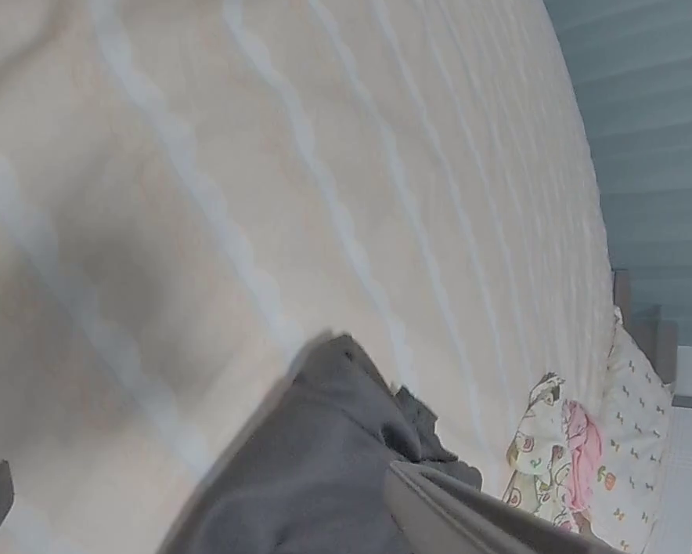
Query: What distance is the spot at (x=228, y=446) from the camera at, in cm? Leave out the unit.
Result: 18.8
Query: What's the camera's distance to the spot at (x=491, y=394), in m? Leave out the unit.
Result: 0.458
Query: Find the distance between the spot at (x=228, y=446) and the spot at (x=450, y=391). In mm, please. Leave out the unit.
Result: 240
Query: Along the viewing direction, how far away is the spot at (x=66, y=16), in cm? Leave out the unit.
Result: 12.5
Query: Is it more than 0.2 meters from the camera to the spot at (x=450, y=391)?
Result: yes
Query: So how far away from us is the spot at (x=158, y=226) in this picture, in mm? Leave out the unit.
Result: 160
